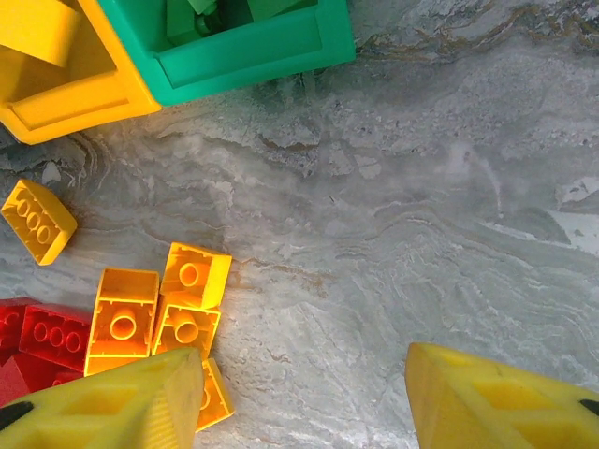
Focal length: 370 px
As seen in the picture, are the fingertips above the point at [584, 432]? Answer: yes
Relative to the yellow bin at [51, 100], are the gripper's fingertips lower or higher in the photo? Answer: lower
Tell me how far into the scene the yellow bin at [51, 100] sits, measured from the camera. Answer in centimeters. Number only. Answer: 23.4
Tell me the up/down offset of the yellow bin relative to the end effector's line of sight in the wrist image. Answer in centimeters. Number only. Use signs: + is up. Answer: +4.5
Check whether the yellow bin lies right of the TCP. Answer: no
